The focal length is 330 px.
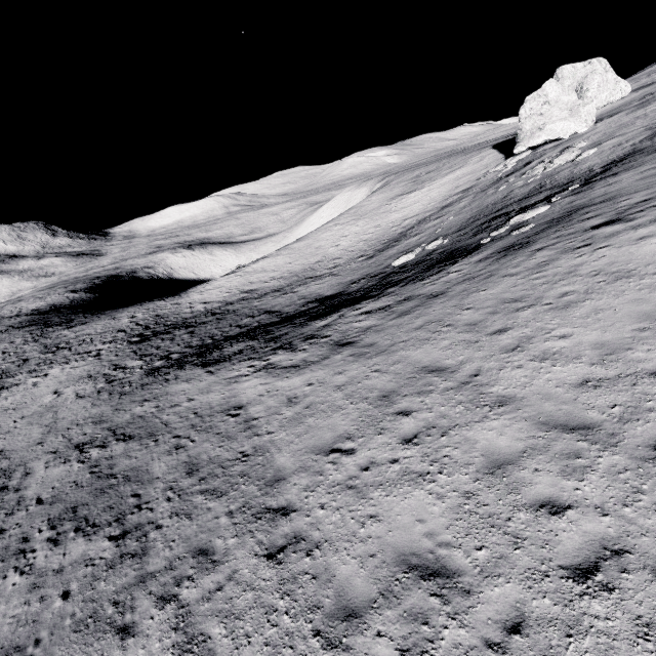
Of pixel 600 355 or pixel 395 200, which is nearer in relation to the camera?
pixel 600 355

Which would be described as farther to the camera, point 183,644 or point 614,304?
point 614,304

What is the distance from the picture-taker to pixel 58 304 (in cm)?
7438

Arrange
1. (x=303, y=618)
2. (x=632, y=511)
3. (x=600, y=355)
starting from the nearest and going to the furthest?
(x=632, y=511)
(x=303, y=618)
(x=600, y=355)

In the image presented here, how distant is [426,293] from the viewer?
16.3 meters

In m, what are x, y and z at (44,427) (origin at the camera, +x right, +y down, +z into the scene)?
(-18.06, 6.37, 20.91)

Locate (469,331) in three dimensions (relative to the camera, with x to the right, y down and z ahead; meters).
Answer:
(4.96, 0.13, 11.46)

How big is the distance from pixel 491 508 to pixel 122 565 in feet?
31.8

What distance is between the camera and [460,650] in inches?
193

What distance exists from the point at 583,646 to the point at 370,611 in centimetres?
311

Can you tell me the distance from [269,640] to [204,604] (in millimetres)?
1956

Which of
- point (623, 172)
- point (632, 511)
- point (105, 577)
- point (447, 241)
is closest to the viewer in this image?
point (632, 511)

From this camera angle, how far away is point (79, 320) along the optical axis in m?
54.5

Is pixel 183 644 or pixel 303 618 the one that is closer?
pixel 303 618

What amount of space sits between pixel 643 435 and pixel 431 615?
516cm

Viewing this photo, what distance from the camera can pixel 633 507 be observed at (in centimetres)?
541

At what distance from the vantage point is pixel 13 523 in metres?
12.6

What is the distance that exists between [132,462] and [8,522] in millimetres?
4824

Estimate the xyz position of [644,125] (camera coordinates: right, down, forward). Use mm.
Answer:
(23183, -14841, 24047)

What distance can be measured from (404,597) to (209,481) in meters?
7.23

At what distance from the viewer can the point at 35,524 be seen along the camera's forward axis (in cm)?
1210

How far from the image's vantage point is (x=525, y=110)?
3547 cm

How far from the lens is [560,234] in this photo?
568 inches
